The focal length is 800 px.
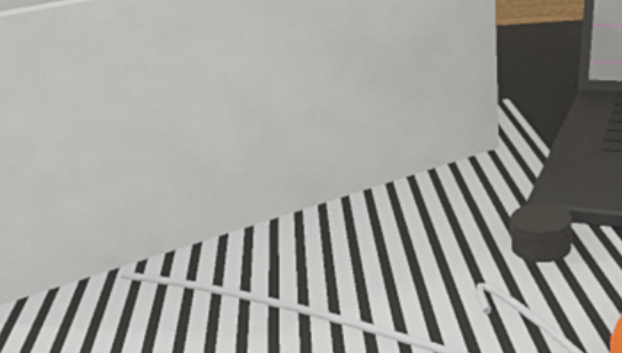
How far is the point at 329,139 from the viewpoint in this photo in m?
0.562

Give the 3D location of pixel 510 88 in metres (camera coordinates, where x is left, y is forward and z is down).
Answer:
(-0.190, 0.748, -0.084)

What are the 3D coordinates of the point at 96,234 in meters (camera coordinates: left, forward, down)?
(0.134, 0.518, 0.036)

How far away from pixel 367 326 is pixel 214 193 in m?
0.161

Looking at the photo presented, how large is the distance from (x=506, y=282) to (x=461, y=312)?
0.129ft

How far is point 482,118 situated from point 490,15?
0.080m

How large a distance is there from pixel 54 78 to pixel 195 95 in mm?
83

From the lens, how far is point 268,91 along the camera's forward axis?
1.742 feet

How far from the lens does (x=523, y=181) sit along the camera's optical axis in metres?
0.569

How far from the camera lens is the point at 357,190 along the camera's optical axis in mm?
587

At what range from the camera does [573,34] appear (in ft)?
2.895

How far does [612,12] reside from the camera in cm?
67.0

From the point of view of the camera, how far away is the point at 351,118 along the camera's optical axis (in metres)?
0.564

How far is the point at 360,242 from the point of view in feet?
1.705

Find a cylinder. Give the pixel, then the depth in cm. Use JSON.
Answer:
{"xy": [541, 232], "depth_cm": 46.1}
